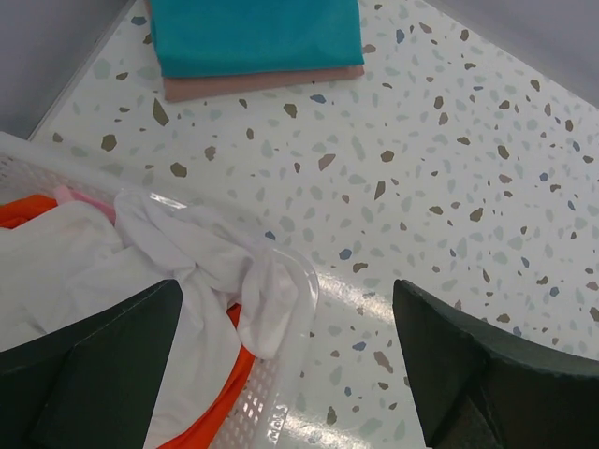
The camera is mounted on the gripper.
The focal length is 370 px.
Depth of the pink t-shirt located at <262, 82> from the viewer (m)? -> Roughly 0.416 m from the viewpoint.
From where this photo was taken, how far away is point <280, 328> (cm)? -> About 29.7 cm from the camera.
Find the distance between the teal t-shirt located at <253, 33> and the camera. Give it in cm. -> 37.5 cm from the camera.
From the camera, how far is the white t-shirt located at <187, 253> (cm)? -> Somewhere near 26.2 cm.
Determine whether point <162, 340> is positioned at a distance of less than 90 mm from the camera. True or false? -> False
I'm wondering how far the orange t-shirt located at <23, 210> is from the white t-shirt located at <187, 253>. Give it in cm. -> roughly 15.9 cm
